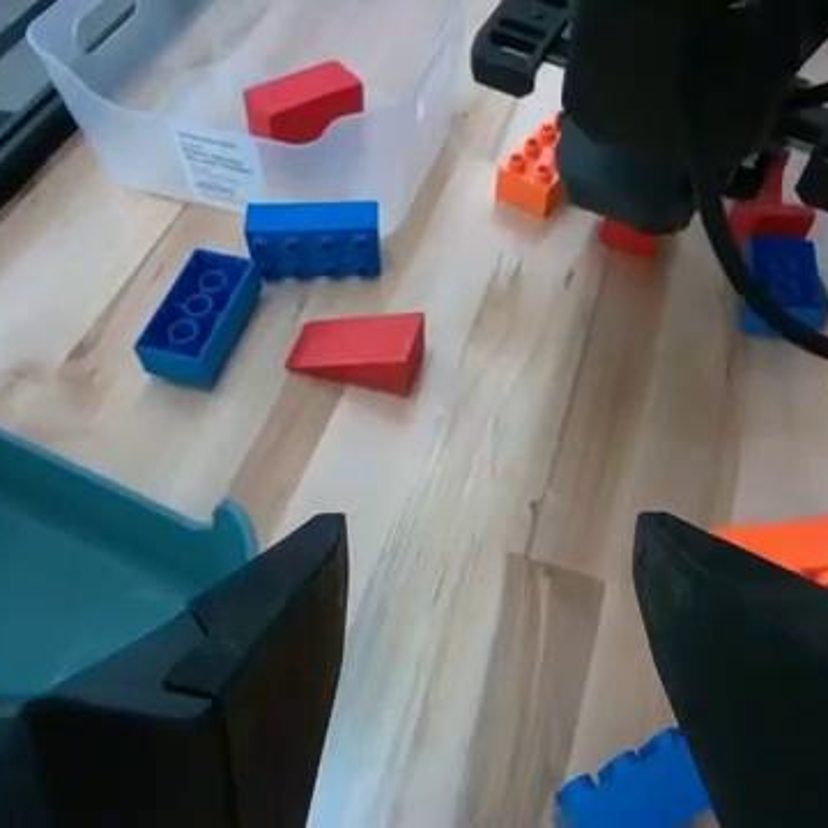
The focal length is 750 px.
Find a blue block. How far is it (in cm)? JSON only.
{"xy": [196, 325], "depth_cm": 33.4}
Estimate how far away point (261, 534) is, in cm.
30.1
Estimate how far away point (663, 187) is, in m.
0.255
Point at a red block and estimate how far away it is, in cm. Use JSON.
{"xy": [300, 102], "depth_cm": 39.8}
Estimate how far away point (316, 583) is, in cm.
8.3
